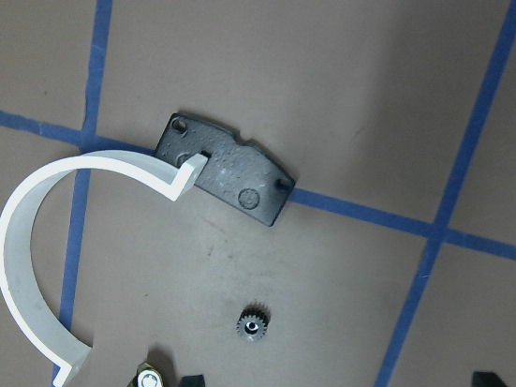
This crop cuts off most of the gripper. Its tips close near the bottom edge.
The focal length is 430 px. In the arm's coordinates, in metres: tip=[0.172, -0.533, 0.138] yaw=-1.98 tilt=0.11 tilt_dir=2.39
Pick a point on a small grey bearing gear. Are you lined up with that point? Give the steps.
Small grey bearing gear: pixel (253, 323)
Going straight down, the gripper lands at: (329, 262)
Gap right in the picture ≈ -0.056 m
Gap up in the picture ≈ -0.045 m
Picture right, in the arm's axes = (cos(yaw), sin(yaw)) = (cos(-1.98), sin(-1.98)) = (-0.398, -0.917)
Picture up, in the arm's axes = (-sin(yaw), cos(yaw)) = (0.917, -0.398)
Move = gap right × picture right + gap up × picture up = -0.056 × (-0.398, -0.917) + (-0.045) × (0.917, -0.398) = (-0.019, 0.069) m
Target = tip + move = (0.172, -0.533) + (-0.019, 0.069) = (0.153, -0.464) m
Distance to move = √((-0.019)² + 0.069²) = 0.072 m
Lined up (within 0.02 m)? 0.072 ≥ 0.02, so no
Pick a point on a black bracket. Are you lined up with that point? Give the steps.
Black bracket: pixel (240, 173)
Going straight down, the gripper lands at: (329, 262)
Gap right in the picture ≈ -0.056 m
Gap up in the picture ≈ 0.065 m
Picture right, in the arm's axes = (cos(yaw), sin(yaw)) = (cos(-1.98), sin(-1.98)) = (-0.398, -0.917)
Picture up, in the arm's axes = (-sin(yaw), cos(yaw)) = (0.917, -0.398)
Move = gap right × picture right + gap up × picture up = -0.056 × (-0.398, -0.917) + 0.065 × (0.917, -0.398) = (0.082, 0.025) m
Target = tip + move = (0.172, -0.533) + (0.082, 0.025) = (0.254, -0.508) m
Distance to move = √(0.082² + 0.025²) = 0.086 m
Lined up (within 0.02 m)? 0.086 ≥ 0.02, so no
